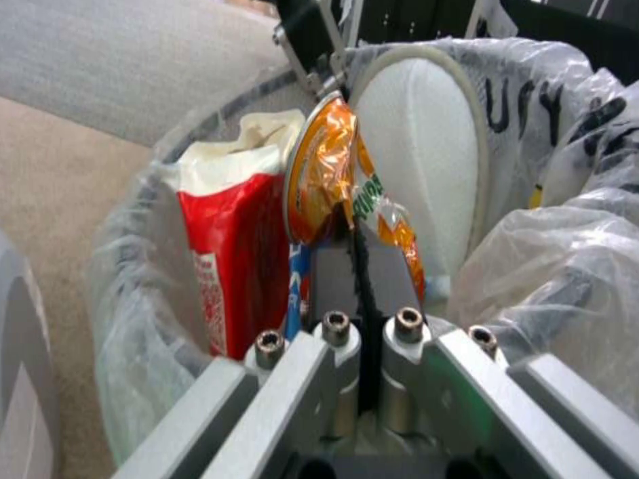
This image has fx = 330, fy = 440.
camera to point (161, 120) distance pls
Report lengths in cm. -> approximately 107.0 cm
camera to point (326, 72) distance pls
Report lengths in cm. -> approximately 24.0 cm
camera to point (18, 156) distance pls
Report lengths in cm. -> approximately 76.6 cm
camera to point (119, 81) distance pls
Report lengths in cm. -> approximately 119.0 cm
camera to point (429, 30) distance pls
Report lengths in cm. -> approximately 162.3 cm
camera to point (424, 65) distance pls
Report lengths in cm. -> approximately 19.4 cm
